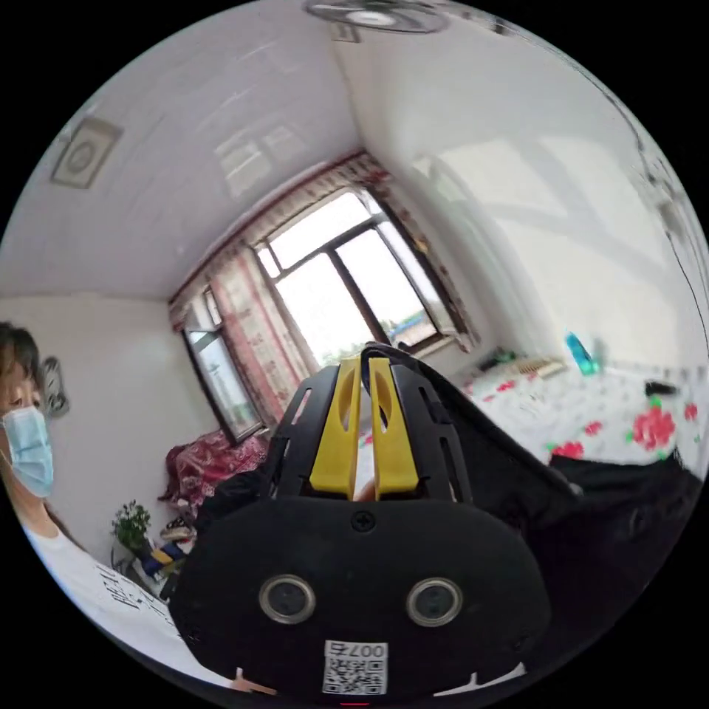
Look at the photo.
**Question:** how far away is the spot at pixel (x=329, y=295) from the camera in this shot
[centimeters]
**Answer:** The depth is 247.0 centimeters.

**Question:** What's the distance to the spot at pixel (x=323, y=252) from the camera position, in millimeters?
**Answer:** The depth is 2382 millimeters.

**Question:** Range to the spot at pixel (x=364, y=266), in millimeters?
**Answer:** I'd estimate 2362 millimeters.

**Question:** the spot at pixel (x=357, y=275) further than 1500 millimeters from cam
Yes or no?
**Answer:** Yes.

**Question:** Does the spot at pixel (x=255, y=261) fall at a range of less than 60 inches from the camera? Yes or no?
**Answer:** No.

